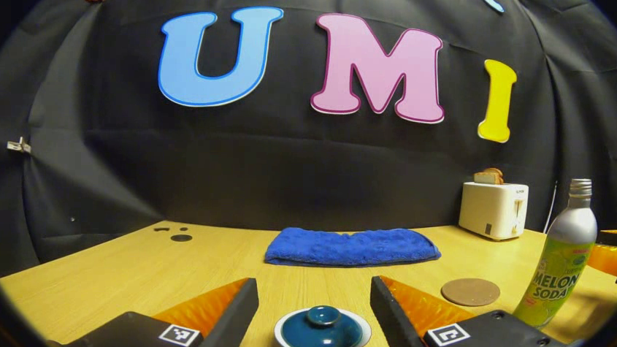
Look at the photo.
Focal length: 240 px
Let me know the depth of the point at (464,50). I'd say 19.6 in.
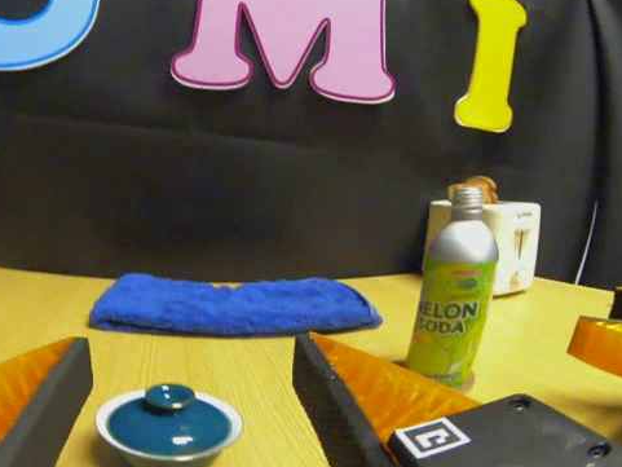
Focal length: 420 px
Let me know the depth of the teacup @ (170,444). I'd say 6.9 in.
